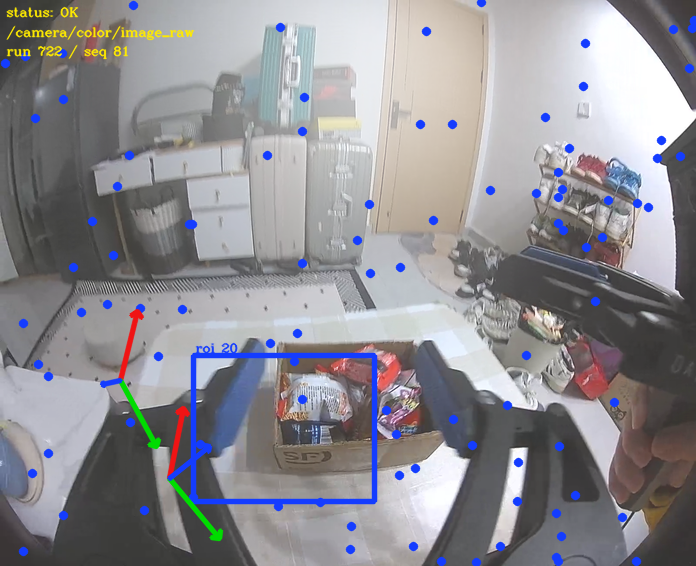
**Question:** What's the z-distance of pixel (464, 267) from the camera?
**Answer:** 2.2 m

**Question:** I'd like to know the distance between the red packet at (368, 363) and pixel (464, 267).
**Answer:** 2.1 m

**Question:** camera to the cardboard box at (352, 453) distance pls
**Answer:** 0.3 m

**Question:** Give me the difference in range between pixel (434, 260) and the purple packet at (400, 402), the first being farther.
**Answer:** 2.0 m

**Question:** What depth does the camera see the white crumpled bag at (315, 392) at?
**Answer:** 0.4 m

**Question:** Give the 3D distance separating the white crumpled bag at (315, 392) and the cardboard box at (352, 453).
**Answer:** 0.1 m

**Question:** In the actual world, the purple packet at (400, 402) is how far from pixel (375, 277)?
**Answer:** 1.6 m

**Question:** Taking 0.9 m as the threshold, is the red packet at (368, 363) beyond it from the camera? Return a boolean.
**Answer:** false

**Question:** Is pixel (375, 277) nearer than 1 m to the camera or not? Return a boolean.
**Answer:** false

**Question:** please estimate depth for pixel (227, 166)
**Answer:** 1.5 m

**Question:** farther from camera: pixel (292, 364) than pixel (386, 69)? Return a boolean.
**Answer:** false

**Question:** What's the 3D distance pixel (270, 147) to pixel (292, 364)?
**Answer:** 1.5 m

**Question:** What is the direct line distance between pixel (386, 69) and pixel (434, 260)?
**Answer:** 1.9 m

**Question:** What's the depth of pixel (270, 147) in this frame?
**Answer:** 1.5 m

